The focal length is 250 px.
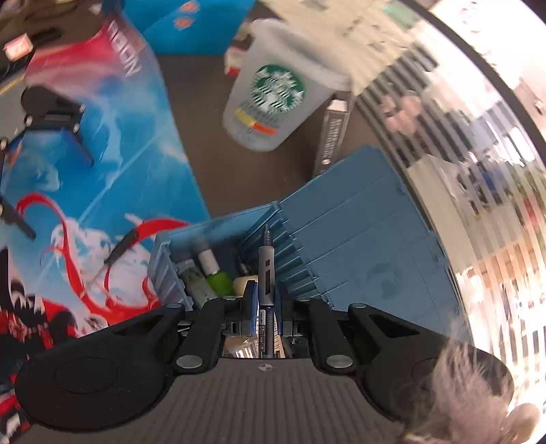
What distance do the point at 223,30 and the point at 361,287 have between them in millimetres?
557

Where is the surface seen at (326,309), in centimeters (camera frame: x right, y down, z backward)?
(2.3, 3.0, -8.8)

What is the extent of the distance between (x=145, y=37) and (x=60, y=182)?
1.094 ft

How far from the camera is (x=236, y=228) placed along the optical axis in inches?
9.25

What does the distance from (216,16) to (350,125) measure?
1.172 ft

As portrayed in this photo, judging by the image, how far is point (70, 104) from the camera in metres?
0.207

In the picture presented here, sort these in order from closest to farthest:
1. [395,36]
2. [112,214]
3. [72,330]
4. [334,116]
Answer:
[72,330] < [112,214] < [334,116] < [395,36]

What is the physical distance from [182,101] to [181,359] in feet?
1.361

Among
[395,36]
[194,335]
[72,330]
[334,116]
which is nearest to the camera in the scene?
[194,335]

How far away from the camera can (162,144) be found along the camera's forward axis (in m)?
0.316

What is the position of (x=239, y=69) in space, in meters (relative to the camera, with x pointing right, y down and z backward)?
(-0.054, -0.355, -0.501)

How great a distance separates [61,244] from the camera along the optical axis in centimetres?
20.2

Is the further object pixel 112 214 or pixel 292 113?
pixel 292 113

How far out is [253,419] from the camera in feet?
0.125

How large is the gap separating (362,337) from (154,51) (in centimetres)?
56.3

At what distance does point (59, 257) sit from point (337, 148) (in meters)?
0.381

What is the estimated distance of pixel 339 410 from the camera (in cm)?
3.9

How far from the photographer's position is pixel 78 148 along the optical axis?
22.5 cm

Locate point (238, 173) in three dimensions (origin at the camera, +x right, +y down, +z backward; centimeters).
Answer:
(-3.5, -7.6, -36.2)

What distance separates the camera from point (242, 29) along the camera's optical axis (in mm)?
561

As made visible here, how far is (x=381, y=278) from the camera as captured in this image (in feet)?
0.627

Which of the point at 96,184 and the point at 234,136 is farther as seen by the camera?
the point at 234,136
